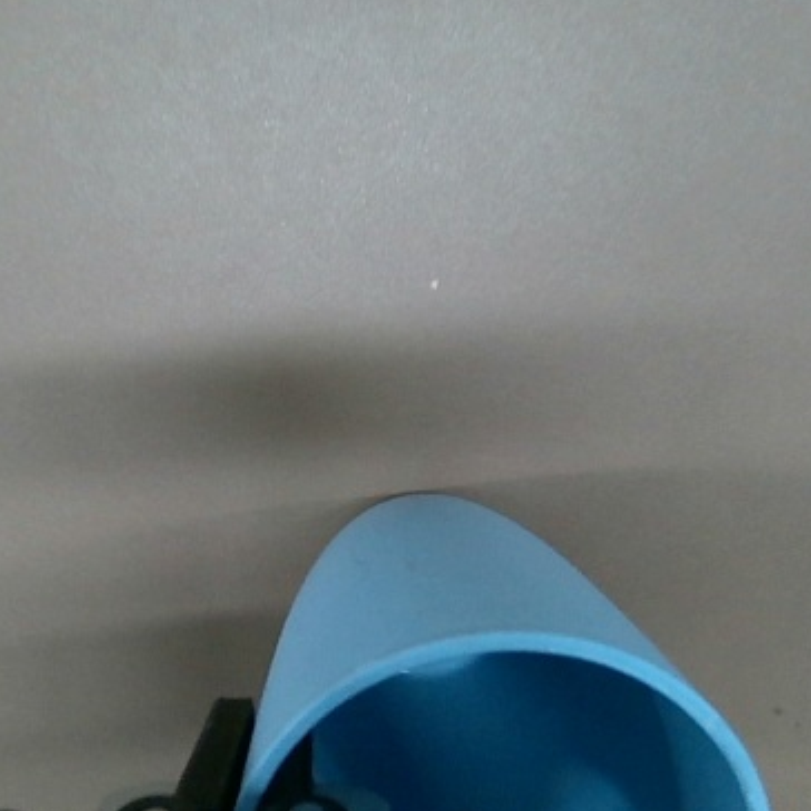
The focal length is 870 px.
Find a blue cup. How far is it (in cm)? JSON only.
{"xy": [464, 680], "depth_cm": 22.4}
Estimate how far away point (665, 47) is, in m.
0.185
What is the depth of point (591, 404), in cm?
20.5
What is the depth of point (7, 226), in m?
0.197
